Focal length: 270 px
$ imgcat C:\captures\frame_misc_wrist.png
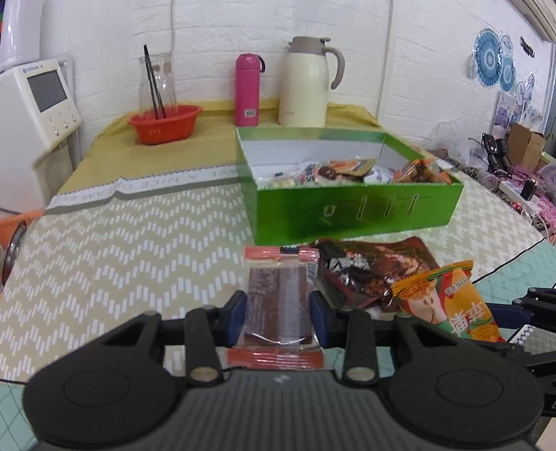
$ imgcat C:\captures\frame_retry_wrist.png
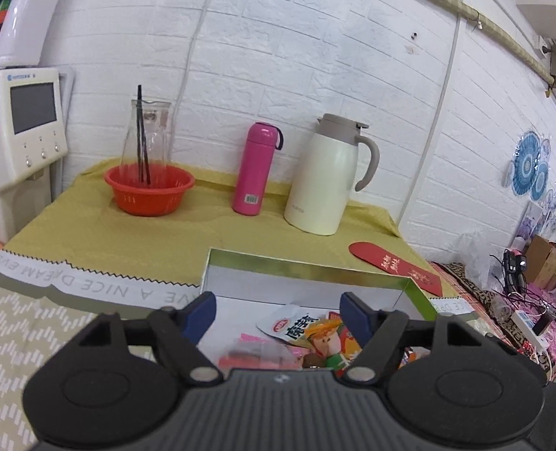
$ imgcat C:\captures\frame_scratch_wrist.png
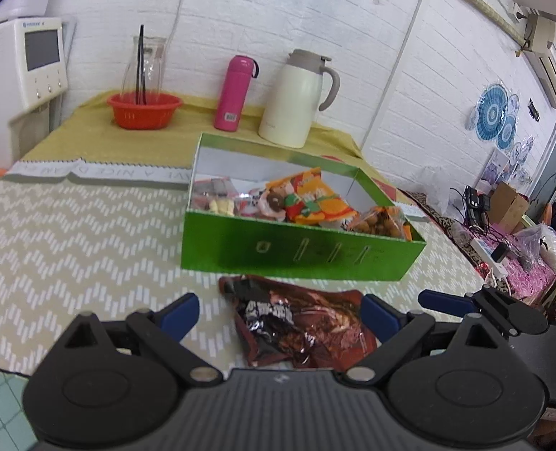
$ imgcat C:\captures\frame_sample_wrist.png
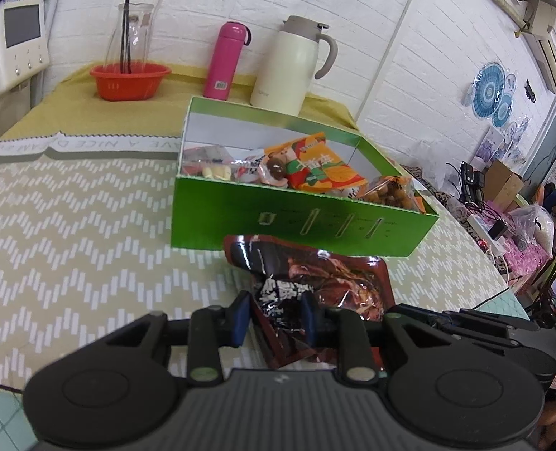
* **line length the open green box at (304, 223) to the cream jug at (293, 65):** 49.0 cm.
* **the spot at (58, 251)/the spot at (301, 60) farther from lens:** The spot at (301, 60).
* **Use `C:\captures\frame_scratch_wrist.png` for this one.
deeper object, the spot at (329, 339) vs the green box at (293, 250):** The green box at (293, 250).
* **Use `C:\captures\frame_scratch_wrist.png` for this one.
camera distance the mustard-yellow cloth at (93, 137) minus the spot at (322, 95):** -31.4 cm.
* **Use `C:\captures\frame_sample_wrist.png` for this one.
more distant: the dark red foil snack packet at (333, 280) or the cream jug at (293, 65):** The cream jug.
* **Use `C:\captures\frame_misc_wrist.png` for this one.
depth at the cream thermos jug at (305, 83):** 61.6 cm.
